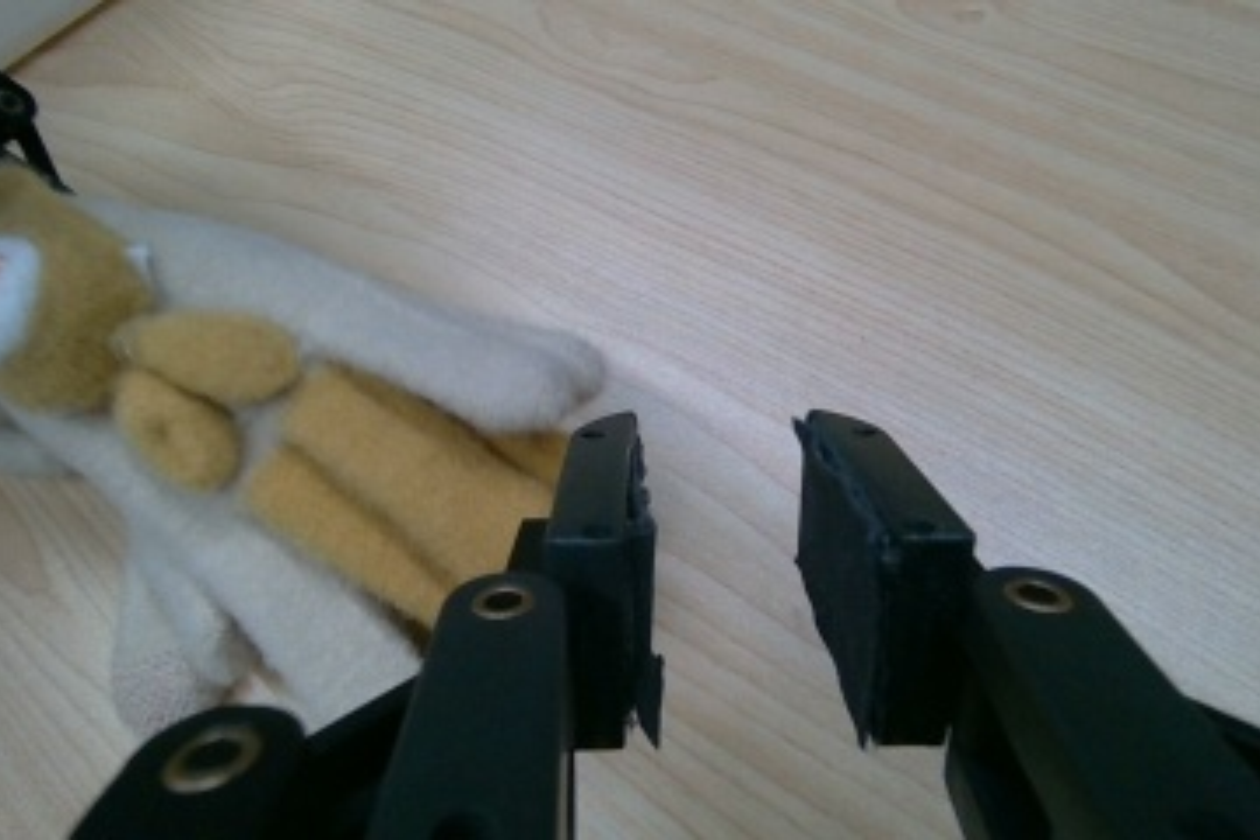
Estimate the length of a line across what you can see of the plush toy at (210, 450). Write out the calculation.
Real size ≈ 11.3 cm
Edges: (122, 718), (279, 243)
Size in the image = √((279 − 122)² + (718 − 243)²) = 500 px
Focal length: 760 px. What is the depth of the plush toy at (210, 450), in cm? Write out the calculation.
Distance = focal length × real size ÷ size in the image = 760 × 11.3 ÷ 500 = 17.2 cm
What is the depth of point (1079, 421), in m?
0.18
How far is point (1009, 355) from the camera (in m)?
0.19
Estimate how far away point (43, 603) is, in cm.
18.7
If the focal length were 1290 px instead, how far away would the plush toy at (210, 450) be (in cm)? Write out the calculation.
Distance = focal length × real size ÷ size in the image = 1290 × 11.3 ÷ 500 = 29.2 cm
